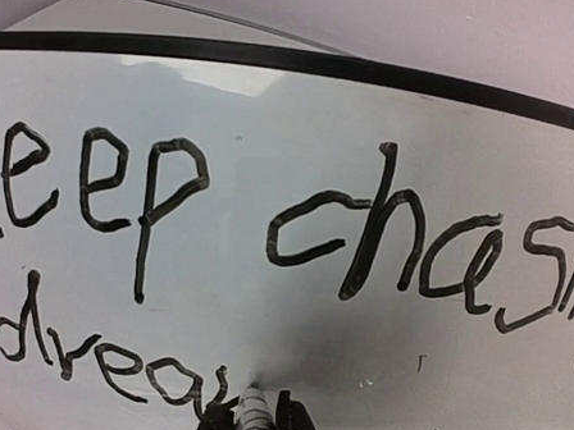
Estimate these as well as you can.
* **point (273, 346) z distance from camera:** 13.4cm
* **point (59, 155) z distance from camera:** 11.7cm
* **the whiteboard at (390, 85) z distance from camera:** 10.4cm
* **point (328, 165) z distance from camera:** 11.2cm
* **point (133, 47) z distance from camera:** 10.5cm
